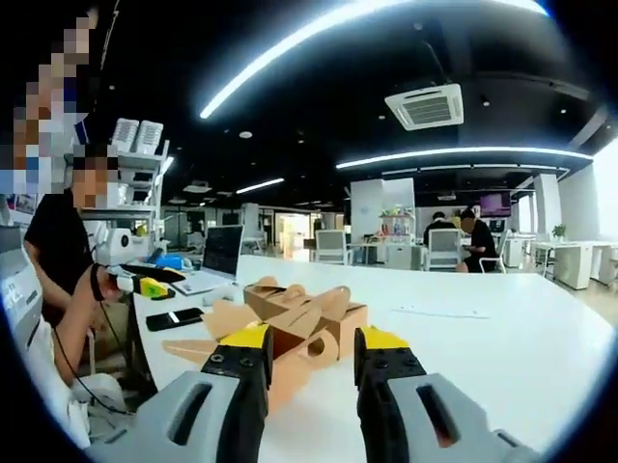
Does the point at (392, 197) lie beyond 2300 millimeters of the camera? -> Yes
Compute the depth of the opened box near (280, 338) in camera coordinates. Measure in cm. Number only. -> 28.4
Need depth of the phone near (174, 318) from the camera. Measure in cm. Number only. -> 40.0
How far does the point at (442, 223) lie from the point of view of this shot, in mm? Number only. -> 2347
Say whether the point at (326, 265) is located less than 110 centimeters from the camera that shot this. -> No
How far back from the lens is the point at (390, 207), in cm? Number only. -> 407.2
